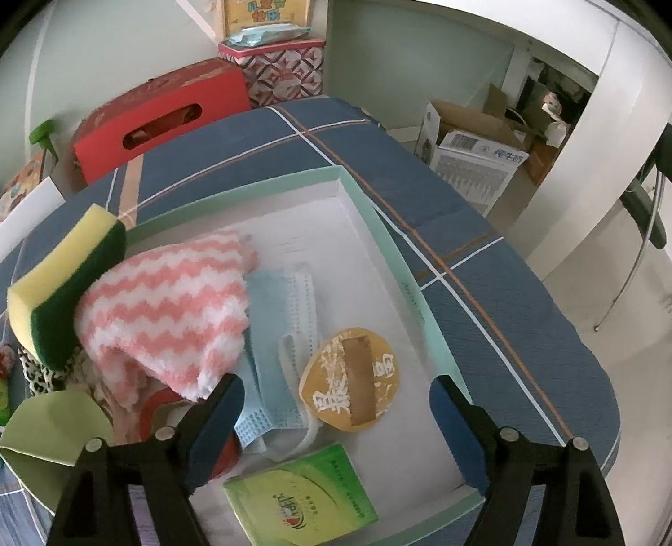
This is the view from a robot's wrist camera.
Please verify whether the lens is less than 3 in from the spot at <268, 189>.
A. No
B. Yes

A

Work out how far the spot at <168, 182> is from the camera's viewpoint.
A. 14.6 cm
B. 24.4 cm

B

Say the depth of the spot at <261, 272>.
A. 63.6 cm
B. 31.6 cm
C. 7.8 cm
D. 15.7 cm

D

